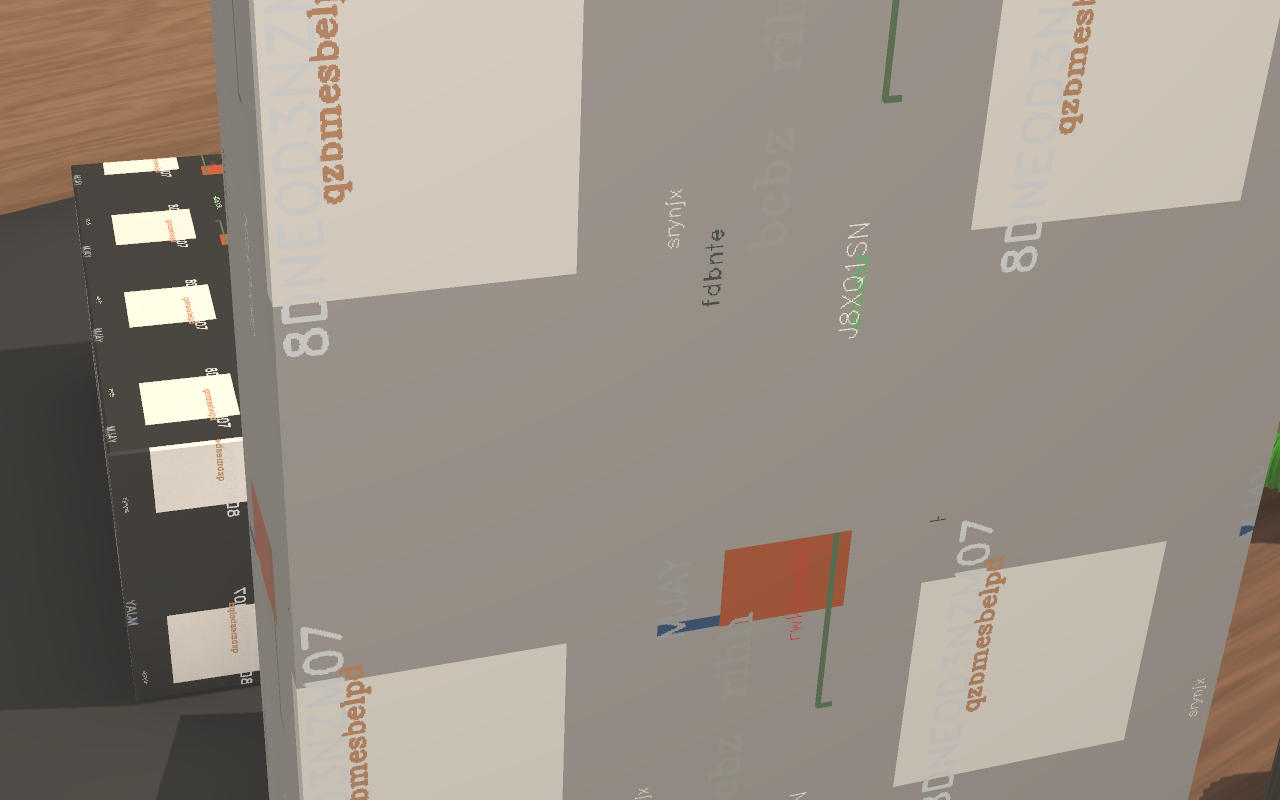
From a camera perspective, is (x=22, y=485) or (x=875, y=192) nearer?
(x=875, y=192)

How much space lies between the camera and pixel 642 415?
0.319 meters

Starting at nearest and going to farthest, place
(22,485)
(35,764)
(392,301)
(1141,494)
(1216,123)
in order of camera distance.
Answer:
(392,301), (1216,123), (1141,494), (35,764), (22,485)

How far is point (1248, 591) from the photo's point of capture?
62.5 centimetres

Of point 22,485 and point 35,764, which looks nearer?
point 35,764

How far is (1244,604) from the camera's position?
2.030ft

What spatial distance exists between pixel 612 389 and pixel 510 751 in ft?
0.248

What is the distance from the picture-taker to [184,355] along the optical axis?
1.837 feet

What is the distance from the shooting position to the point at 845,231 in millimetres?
314

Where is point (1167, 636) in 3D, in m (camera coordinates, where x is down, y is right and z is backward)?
(0.048, 0.108, -0.388)

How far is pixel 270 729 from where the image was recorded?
38.1 cm

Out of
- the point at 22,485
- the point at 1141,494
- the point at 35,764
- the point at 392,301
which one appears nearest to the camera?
the point at 392,301

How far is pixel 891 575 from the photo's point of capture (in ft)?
1.166

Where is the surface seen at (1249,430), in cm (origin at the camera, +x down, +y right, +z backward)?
(0.6, 11.8, -36.7)

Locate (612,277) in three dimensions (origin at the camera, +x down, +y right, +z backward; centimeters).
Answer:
(-2.0, -0.4, -30.4)

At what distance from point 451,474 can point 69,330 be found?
1.578ft

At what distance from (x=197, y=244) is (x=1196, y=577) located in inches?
14.37

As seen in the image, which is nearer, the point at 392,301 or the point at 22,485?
the point at 392,301

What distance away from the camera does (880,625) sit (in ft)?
1.184

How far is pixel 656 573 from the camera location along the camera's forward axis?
13.26 inches

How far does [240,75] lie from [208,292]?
0.316 m

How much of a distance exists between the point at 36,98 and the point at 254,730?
1.293 feet

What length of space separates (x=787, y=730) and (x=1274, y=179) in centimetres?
13.6
